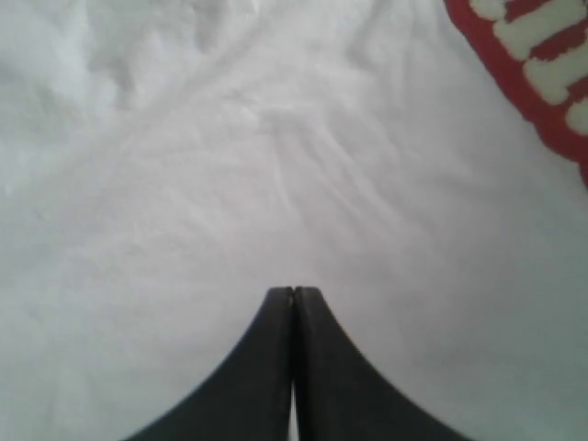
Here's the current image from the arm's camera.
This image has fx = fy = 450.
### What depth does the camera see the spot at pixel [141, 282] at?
18.4 cm

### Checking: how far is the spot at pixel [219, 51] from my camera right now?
21.4 cm

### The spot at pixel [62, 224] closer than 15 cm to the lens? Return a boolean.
False

